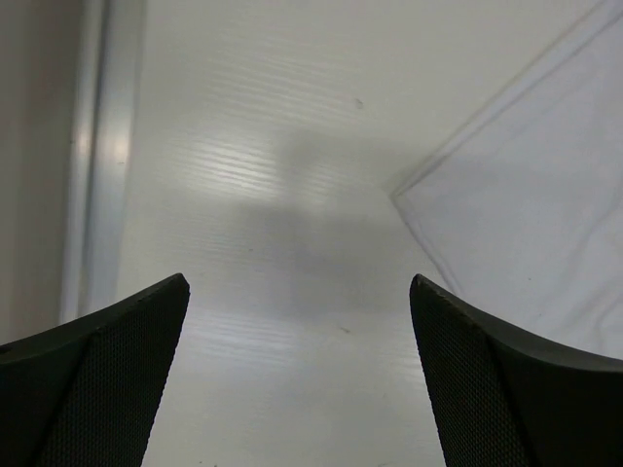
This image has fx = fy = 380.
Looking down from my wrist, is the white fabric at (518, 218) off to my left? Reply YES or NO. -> NO
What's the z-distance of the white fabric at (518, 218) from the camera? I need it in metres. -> 0.290 metres
